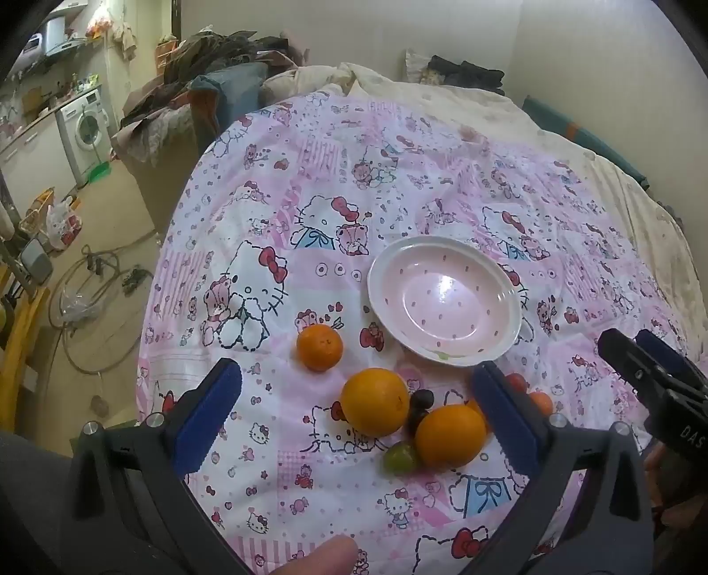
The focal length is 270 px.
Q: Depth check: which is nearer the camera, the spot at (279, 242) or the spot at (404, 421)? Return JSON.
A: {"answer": "spot at (404, 421)"}
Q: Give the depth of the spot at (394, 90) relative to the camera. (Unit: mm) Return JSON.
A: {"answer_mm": 772}
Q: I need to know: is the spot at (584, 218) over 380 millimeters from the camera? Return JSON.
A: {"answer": true}
